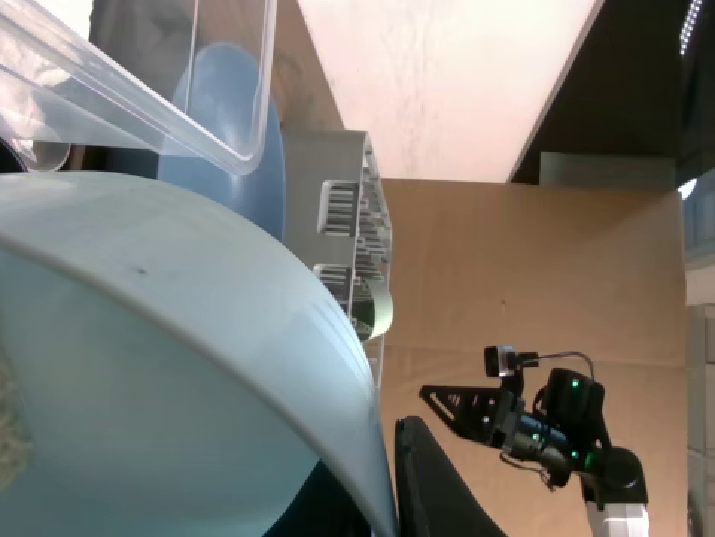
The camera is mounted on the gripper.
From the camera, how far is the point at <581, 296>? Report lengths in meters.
1.066 m, roughly.
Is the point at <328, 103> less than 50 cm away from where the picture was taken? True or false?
False
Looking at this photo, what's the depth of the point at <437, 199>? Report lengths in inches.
Its depth is about 45.4 in.
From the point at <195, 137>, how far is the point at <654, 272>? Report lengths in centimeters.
Looks like 113.2 cm.
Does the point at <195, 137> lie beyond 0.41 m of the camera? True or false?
False
